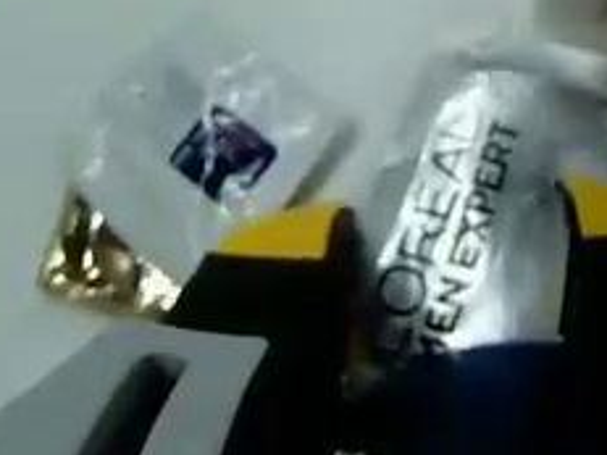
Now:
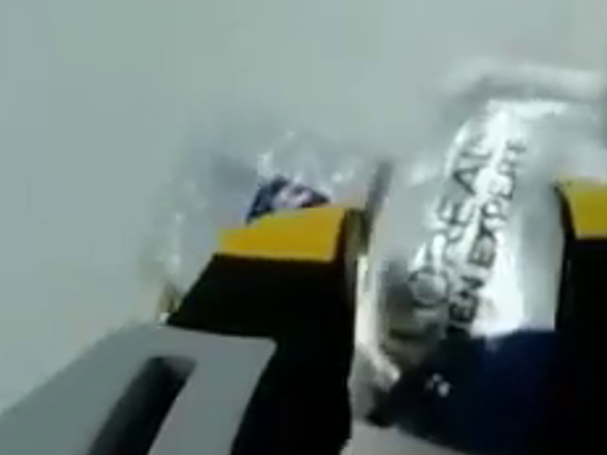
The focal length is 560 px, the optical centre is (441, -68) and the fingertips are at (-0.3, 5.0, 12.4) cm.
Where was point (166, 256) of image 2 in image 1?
[87, 163]
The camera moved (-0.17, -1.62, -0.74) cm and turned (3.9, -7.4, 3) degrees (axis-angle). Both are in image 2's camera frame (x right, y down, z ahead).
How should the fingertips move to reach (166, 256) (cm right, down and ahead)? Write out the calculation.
Match in image 1: (87, 163)
Lens distortion: too large to triangulate
Depth by eye ≈ 13.6 cm
Right of the camera ≈ -8.4 cm
Down from the camera ≈ 10.0 cm
From the fingertips = (right, down, depth) - fingertips = (-8.4, 10.0, 13.6) - (-0.3, 5.0, 12.4) = (-8.1, 5.0, 1.2) cm
Between the fingers? no
